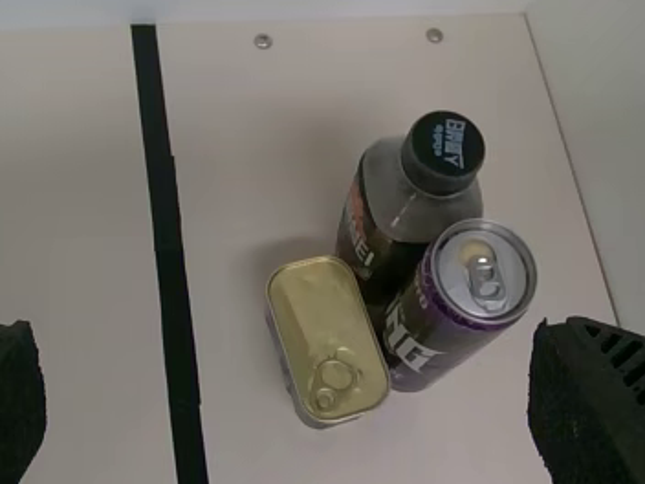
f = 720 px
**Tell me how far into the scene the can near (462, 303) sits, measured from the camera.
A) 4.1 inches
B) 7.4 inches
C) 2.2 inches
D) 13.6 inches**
D)

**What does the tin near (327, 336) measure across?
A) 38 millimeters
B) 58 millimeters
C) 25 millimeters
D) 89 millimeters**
B)

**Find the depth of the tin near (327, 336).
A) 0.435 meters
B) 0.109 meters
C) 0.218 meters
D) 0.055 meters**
A)

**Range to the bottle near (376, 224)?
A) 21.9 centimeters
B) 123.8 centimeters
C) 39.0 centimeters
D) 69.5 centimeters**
C)

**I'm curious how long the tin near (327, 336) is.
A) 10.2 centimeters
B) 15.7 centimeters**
A)

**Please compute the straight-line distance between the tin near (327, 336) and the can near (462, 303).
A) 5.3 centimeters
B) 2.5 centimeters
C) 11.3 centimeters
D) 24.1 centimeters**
C)

